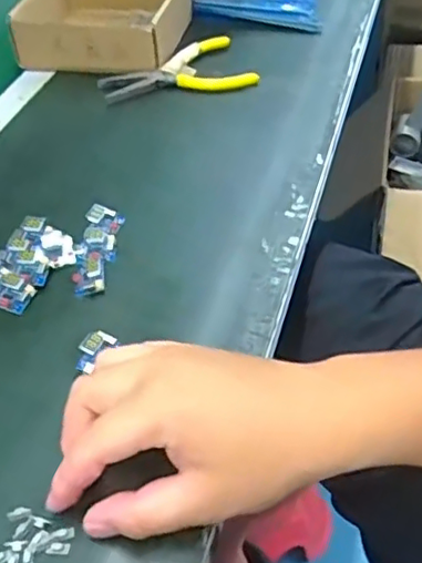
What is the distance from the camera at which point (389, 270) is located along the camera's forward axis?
549 mm

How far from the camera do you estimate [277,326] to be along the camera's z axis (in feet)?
1.421

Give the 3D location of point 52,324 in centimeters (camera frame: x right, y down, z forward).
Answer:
(-10.7, 2.9, 45.0)

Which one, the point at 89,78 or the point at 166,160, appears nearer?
the point at 166,160

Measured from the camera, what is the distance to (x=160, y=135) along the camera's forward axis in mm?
612

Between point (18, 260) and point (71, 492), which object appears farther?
point (18, 260)

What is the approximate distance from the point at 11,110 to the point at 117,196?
0.192 m

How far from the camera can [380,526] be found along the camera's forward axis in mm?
501

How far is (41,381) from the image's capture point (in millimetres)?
414

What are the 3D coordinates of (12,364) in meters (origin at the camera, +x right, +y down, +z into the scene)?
(-0.127, 0.053, 0.428)

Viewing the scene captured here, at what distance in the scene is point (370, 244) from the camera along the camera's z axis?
1026 millimetres

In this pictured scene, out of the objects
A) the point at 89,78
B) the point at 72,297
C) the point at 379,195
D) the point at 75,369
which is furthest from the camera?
the point at 379,195

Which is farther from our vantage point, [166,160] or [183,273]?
[166,160]

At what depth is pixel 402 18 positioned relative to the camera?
1781 millimetres

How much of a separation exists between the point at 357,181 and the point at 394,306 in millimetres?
1095

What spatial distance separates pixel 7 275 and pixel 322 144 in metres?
0.285

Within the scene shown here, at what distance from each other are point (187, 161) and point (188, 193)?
0.150ft

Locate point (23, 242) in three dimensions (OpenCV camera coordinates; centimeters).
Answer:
(-14.0, -2.9, 49.3)

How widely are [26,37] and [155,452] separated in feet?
1.719

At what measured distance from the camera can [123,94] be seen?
2.148 ft

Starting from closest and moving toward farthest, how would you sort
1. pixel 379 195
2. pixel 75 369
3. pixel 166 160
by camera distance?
pixel 75 369 < pixel 166 160 < pixel 379 195

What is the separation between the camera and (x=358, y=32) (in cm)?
70.9

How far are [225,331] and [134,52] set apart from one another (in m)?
0.375
